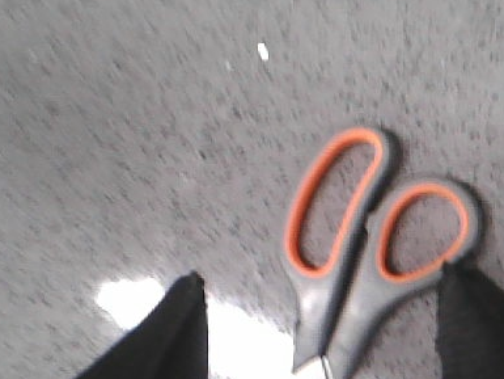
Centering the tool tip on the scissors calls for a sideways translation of 0.9 centimeters right.
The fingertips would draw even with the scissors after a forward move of 12.1 centimeters.
